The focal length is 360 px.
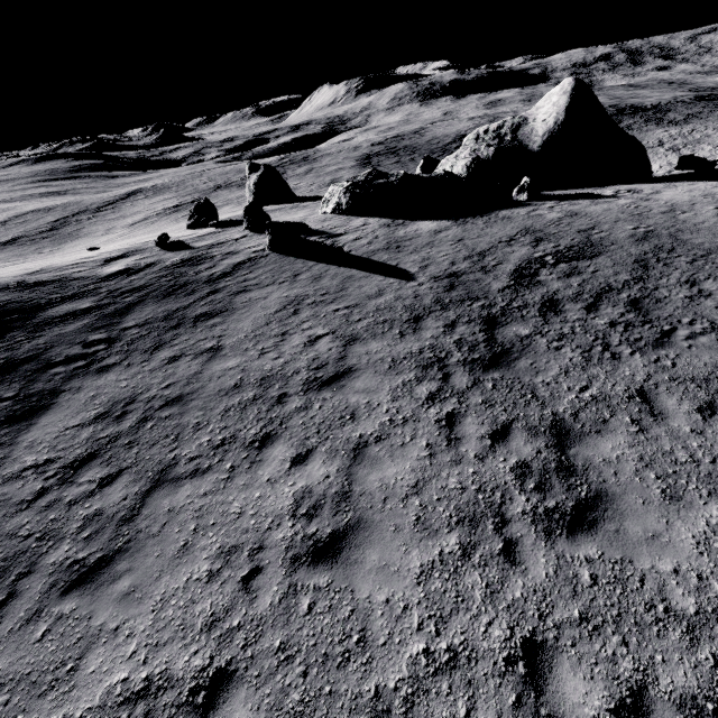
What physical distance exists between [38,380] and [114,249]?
13.7 m

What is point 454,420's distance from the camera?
7.79 m

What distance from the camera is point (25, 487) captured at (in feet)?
25.3

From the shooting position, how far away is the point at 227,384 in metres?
9.61

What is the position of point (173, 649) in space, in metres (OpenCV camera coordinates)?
(-2.65, 4.14, 5.13)

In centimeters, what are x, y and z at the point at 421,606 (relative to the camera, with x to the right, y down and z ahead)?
(90, 356, 516)

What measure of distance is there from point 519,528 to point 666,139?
220 feet

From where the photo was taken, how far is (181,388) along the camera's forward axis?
967cm

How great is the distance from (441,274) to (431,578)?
10.3 metres

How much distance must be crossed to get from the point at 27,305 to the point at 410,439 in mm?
16493

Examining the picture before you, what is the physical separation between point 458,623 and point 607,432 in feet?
15.3

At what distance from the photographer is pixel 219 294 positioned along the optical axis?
13836 millimetres

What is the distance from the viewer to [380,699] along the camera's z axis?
4438mm

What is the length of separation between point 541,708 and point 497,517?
2328mm

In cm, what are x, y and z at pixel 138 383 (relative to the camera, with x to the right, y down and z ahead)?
(-618, 68, 1007)

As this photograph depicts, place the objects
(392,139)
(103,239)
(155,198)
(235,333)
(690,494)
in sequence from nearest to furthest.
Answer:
1. (690,494)
2. (235,333)
3. (103,239)
4. (155,198)
5. (392,139)

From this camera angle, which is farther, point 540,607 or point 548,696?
point 540,607

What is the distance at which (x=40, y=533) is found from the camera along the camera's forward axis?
6828mm

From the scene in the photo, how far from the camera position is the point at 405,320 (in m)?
11.1

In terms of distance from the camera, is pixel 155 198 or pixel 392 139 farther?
pixel 392 139

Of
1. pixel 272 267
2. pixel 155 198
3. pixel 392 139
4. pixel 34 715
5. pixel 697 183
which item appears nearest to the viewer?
pixel 34 715

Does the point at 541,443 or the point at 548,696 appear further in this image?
the point at 541,443

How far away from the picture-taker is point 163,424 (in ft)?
28.6
